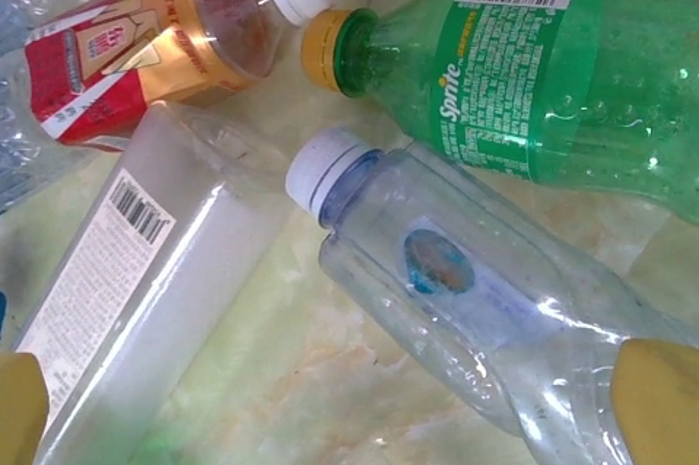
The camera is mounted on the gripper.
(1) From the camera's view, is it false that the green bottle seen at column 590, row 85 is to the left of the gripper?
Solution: yes
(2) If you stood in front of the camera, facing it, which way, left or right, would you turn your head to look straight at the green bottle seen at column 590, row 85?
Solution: left
